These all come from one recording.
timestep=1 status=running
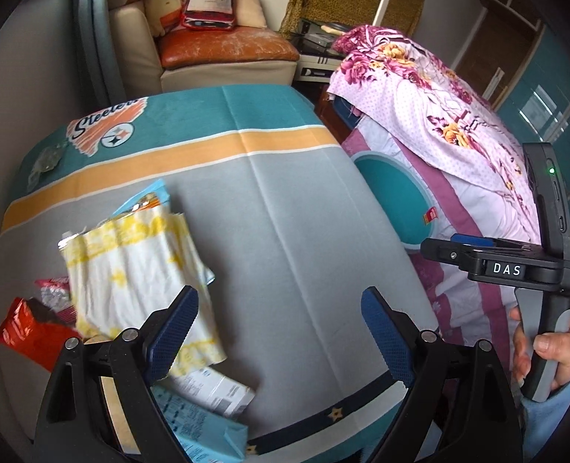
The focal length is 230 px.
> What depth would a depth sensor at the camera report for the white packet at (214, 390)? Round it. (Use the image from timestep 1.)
14 cm
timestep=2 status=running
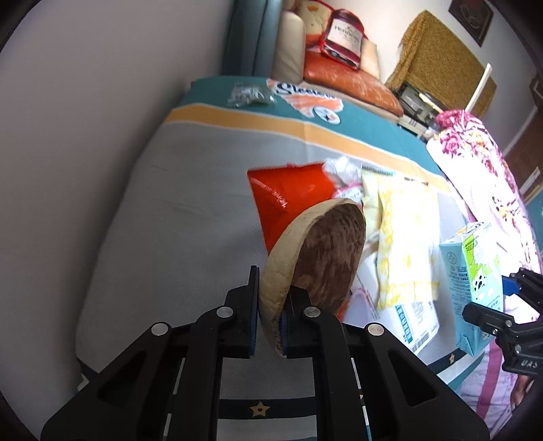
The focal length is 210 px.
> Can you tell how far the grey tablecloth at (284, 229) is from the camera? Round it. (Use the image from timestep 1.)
25 cm
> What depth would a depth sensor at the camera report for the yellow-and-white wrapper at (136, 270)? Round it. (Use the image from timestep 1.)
14 cm
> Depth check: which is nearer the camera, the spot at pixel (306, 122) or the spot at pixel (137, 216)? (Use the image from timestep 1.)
the spot at pixel (137, 216)
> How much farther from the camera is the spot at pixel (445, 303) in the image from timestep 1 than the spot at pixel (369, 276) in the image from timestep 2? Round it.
34 cm
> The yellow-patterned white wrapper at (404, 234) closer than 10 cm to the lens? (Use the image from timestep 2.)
nope
